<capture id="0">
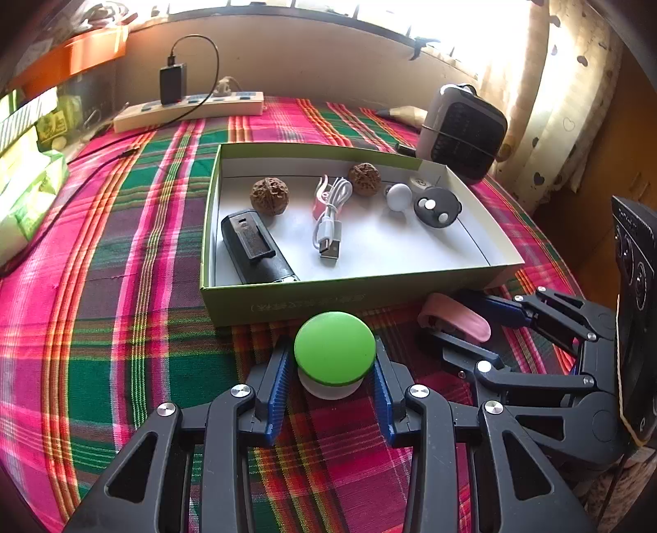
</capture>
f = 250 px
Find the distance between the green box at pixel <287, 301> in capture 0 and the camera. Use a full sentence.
The photo places the green box at pixel <287, 301> in capture 0 at a depth of 11.8 cm.

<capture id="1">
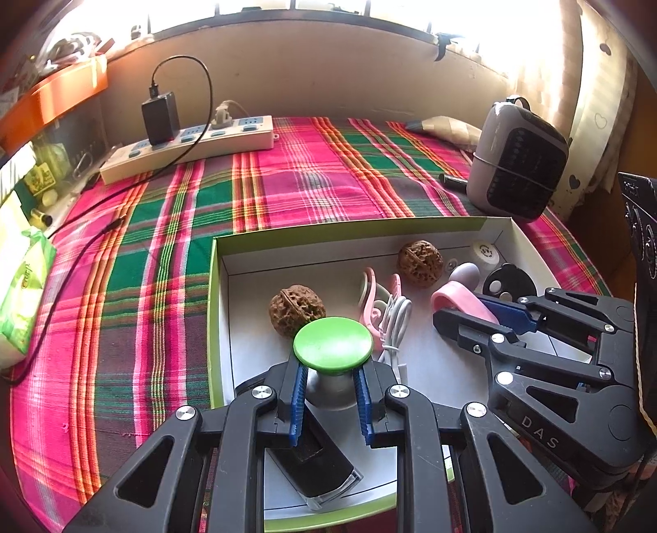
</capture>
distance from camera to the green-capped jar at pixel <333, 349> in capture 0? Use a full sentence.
The camera sees the green-capped jar at pixel <333, 349> in capture 0 at a depth of 10.0 cm.

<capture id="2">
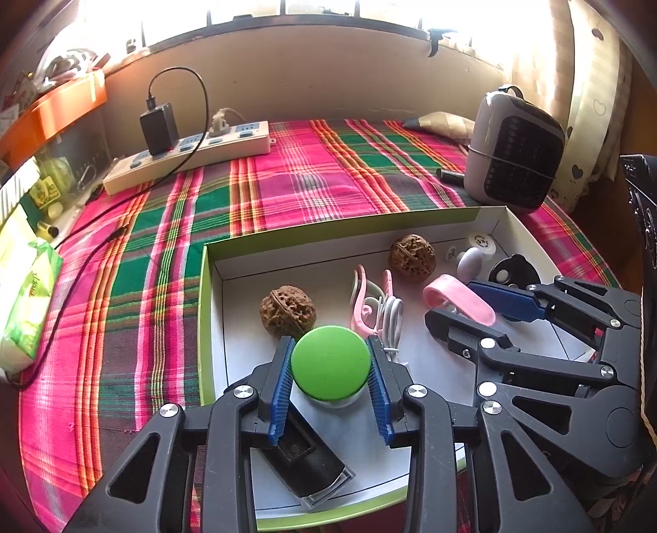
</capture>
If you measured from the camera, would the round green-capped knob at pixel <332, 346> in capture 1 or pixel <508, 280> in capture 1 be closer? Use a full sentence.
Depth-wise, of the round green-capped knob at pixel <332, 346> in capture 1 and pixel <508, 280> in capture 1, the nearer is the round green-capped knob at pixel <332, 346> in capture 1.

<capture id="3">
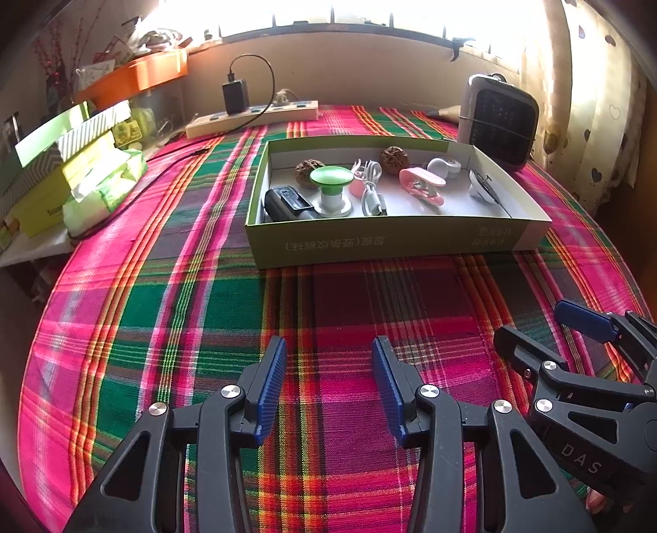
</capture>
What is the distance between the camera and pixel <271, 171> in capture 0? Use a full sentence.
The camera is separated from pixel <271, 171> in capture 0 by 21.0 cm.

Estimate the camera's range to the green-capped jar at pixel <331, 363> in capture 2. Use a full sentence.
As far as I can tell, the green-capped jar at pixel <331, 363> in capture 2 is 9.7 cm from the camera.

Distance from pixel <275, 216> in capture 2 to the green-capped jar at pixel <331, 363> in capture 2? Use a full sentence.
Measured point to point, the green-capped jar at pixel <331, 363> in capture 2 and pixel <275, 216> in capture 2 are 14.6 cm apart.

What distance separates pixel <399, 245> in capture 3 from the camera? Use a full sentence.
Along the camera's viewing axis, pixel <399, 245> in capture 3 is 15.6 cm out.

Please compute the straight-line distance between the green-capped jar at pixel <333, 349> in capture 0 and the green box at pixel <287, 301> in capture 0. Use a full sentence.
The straight-line distance between the green-capped jar at pixel <333, 349> in capture 0 and the green box at pixel <287, 301> in capture 0 is 3.3 cm.

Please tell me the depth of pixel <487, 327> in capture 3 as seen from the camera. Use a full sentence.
From where the picture was taken, pixel <487, 327> in capture 3 is about 13.4 cm away.

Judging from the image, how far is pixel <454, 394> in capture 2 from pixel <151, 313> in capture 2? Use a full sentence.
The real-world distance between pixel <454, 394> in capture 2 and pixel <151, 313> in capture 2 is approximately 20.2 cm.

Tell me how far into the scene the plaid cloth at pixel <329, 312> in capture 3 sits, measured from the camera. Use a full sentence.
The camera is separated from the plaid cloth at pixel <329, 312> in capture 3 by 14.3 cm.

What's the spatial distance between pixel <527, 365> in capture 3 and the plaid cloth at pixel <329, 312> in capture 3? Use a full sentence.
The actual distance between pixel <527, 365> in capture 3 and the plaid cloth at pixel <329, 312> in capture 3 is close to 11.2 cm.

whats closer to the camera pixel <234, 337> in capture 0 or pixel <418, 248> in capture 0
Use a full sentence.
In the comparison between pixel <234, 337> in capture 0 and pixel <418, 248> in capture 0, the closer to the camera is pixel <234, 337> in capture 0.

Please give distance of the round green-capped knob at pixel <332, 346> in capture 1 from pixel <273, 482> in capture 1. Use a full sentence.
Going straight from the round green-capped knob at pixel <332, 346> in capture 1 to pixel <273, 482> in capture 1 covers 7.8 cm.

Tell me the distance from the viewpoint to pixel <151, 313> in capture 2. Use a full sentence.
Measured from the camera, pixel <151, 313> in capture 2 is 14.5 cm away.

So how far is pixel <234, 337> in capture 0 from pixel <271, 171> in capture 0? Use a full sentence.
A straight line from pixel <234, 337> in capture 0 to pixel <271, 171> in capture 0 would be 15.3 cm long.

